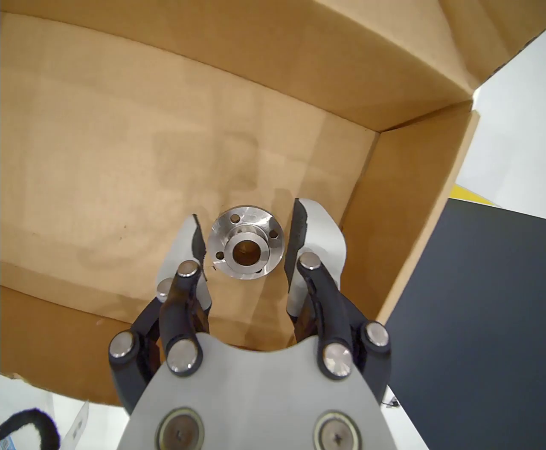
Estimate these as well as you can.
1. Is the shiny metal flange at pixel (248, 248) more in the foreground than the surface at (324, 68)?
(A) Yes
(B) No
B
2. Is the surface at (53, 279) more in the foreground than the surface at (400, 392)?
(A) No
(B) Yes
B
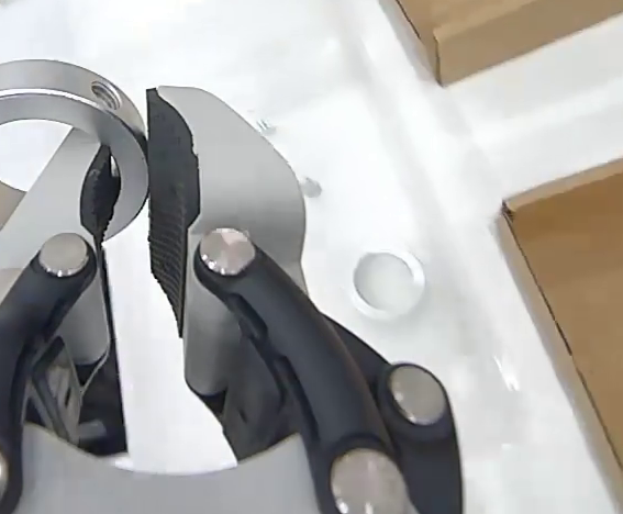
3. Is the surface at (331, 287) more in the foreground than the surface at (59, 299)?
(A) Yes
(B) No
B
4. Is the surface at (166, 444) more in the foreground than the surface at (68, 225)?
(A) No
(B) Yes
A
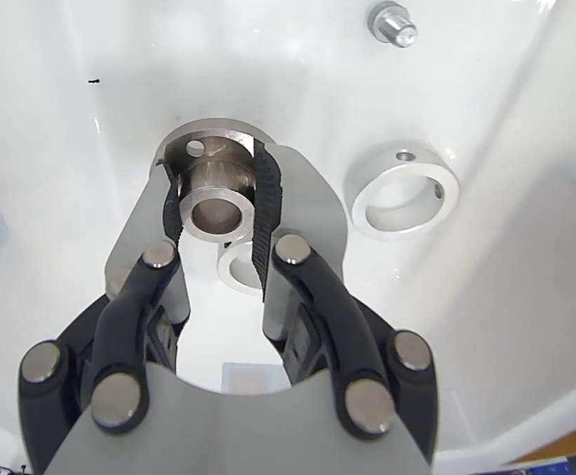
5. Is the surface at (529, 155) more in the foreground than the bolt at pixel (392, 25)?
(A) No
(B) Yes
A
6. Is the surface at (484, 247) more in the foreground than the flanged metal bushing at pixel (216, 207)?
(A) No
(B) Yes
A
